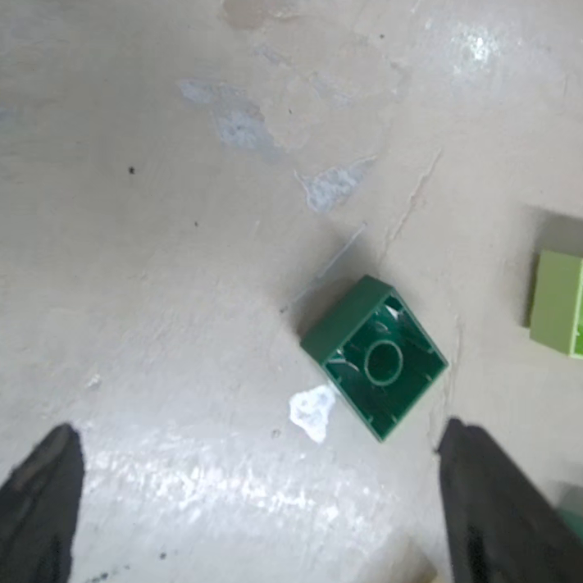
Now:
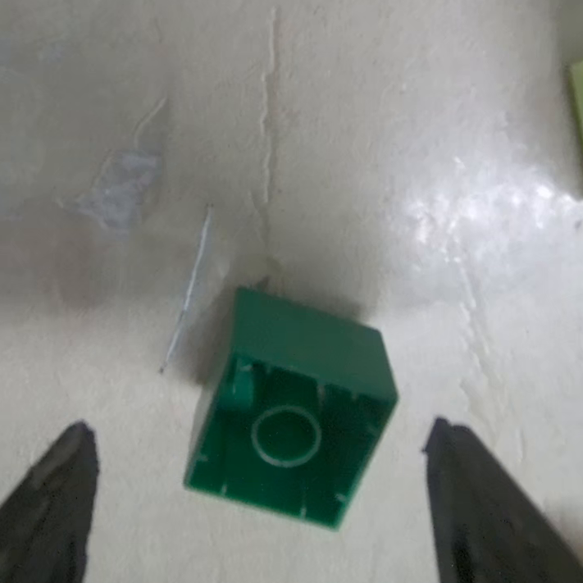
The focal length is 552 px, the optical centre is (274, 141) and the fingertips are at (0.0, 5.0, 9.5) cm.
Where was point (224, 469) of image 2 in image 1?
[337, 369]
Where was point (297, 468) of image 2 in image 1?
[379, 387]
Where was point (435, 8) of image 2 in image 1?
[498, 193]
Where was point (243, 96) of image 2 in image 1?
[409, 178]
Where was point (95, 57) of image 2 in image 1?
[358, 115]
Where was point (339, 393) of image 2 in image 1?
[422, 345]
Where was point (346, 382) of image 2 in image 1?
[429, 340]
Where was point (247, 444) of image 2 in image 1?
[361, 358]
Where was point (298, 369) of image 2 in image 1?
[411, 321]
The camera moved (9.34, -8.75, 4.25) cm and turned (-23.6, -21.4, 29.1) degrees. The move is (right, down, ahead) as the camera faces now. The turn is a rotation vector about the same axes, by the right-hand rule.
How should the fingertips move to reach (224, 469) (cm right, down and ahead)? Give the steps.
In image 1: (337, 369)
Lens distortion: small
With the camera's turn undone = (337, 369) rotated by (23.6, 21.4, -29.1) degrees = (606, 33)
Parallax in y = 33 - 469 = -436 px
Pixels from centre = 33 - 141 = -108 px
Depth = (focal length · move down - pixels from centre · move ahead) / parallax = (552 · (-8.75) - (-108) · 4.25) / (-436) = (-4830 - (-459)) / (-436) = -4371 / (-436) = 10.0 cm
Right of the camera ≈ -0.9 cm
Down from the camera ≈ 5.6 cm
Offset = (right, down, depth) - fingertips = (-0.9, 5.6, 10.0) - (0.0, 5.0, 9.5) = (-0.9, 0.6, 0.5) cm
Would closing now pinch that exact spot? yes
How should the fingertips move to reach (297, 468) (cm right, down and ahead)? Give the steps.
In image 1: (379, 387)
Lens distortion: small
With the camera's turn undone = (379, 387) rotated by (23.6, 21.4, -29.1) degrees = (663, 28)
Parallax in y = 28 - 468 = -440 px
Pixels from centre = 28 - 141 = -113 px
Depth = (focal length · move down - pixels from centre · move ahead) / parallax = (552 · (-8.75) - (-113) · 4.25) / (-440) = (-4830 - (-480.25)) / (-440) = -4349.75 / (-440) = 9.9 cm
Right of the camera ≈ 0.4 cm
Down from the camera ≈ 5.5 cm
Offset = (right, down, depth) - fingertips = (0.4, 5.5, 9.9) - (0.0, 5.0, 9.5) = (0.4, 0.5, 0.4) cm
Would closing now pinch that exact spot? yes
